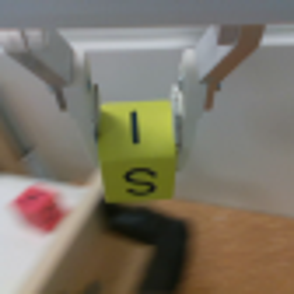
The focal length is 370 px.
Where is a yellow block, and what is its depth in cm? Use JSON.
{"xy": [138, 152], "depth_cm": 18.7}
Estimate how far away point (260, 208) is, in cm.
42.8
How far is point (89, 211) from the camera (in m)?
0.29
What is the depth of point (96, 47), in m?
0.38
